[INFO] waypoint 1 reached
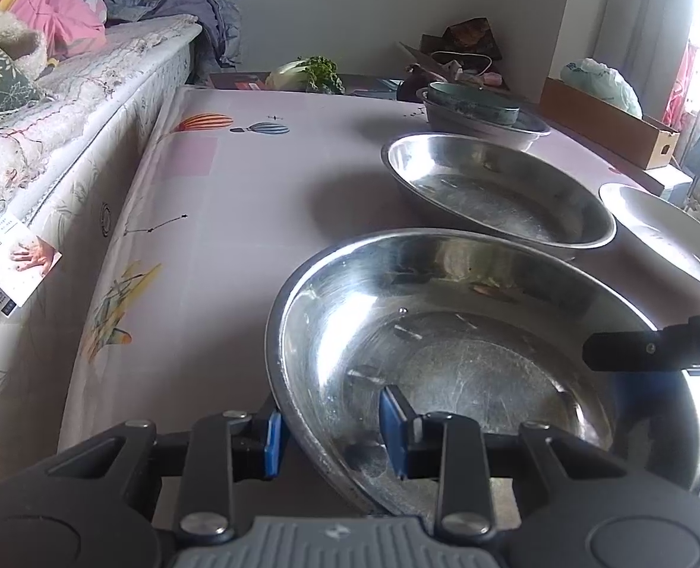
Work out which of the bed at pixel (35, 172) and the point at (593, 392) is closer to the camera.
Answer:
The point at (593, 392).
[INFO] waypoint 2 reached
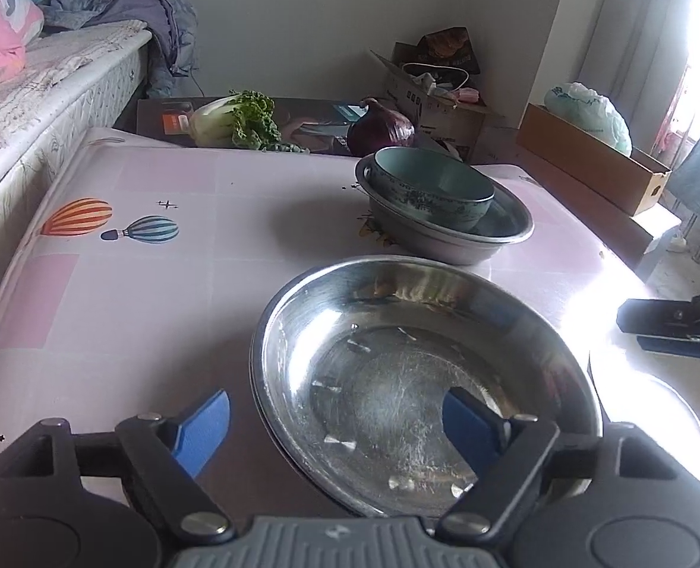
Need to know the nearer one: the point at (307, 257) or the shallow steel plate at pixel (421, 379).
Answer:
The shallow steel plate at pixel (421, 379).
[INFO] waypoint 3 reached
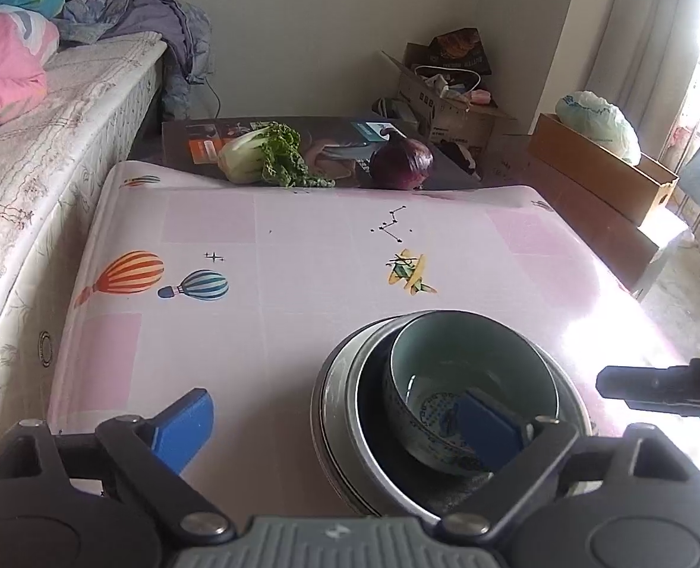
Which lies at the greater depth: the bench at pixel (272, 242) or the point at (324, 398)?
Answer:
The bench at pixel (272, 242).
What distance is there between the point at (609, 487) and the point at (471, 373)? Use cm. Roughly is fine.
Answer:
25 centimetres.
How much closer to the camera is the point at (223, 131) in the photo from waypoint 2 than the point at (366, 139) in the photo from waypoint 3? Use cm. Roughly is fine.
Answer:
32 centimetres.
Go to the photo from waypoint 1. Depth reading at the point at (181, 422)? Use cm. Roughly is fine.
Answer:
17 centimetres.
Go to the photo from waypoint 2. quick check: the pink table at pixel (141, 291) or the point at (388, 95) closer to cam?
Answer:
The pink table at pixel (141, 291).
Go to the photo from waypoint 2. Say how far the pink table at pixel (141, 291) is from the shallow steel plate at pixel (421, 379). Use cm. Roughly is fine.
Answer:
19 centimetres.
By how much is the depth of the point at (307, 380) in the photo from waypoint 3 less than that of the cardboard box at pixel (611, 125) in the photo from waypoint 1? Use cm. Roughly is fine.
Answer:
67 centimetres.
